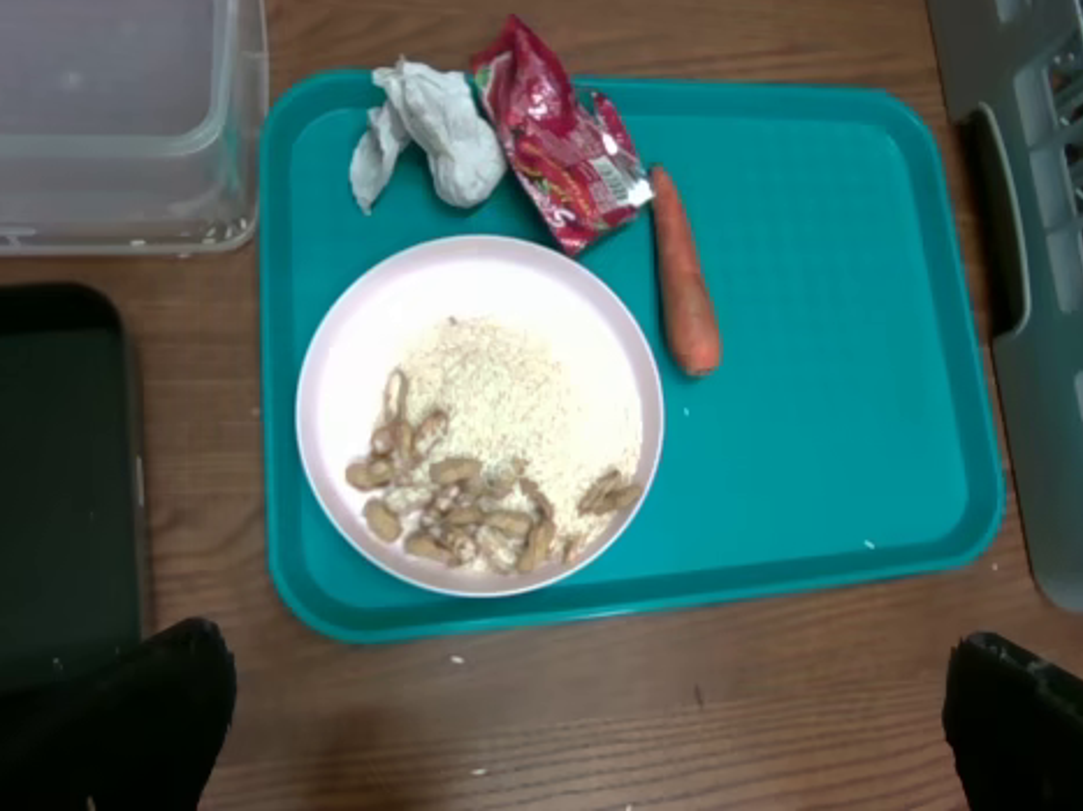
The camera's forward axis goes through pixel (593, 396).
Measured from the camera, what are the coordinates of the red wrapper along x right, y up, z forward? Please use inches.
(-0.6, 5.7, 16.8)

